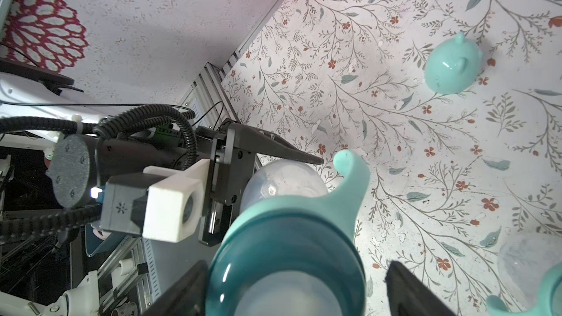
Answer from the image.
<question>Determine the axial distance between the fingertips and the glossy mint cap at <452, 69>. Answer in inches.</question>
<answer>around 9.3 inches</answer>
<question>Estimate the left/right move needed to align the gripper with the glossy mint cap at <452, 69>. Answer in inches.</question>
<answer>right: 7.9 inches</answer>
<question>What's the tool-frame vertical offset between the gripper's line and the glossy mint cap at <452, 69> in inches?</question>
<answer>up: 2.3 inches</answer>
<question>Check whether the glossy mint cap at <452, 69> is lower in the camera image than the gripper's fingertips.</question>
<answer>no</answer>
